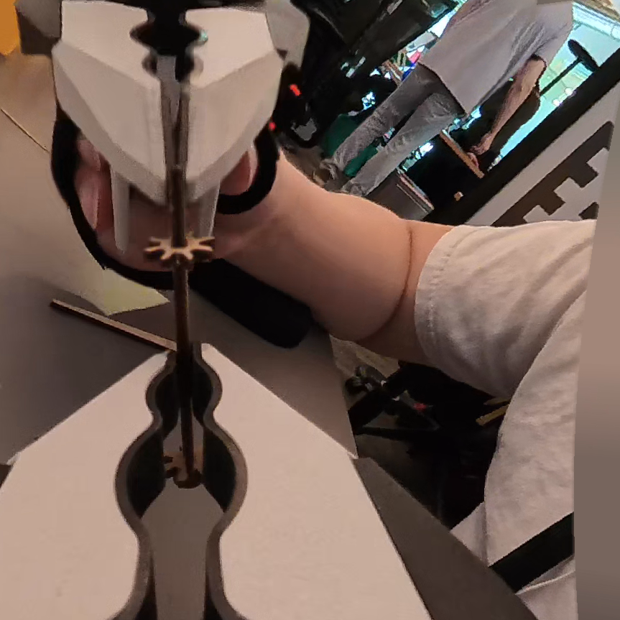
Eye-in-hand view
The range from the camera to the surface at x=304, y=4 is 79.2 in.
Comparing how far the surface at x=446, y=609 and the surface at x=196, y=4 are from the camera, the farther is the surface at x=196, y=4.
In this image, the depth of the surface at x=203, y=164 is roughly 5.0 in.
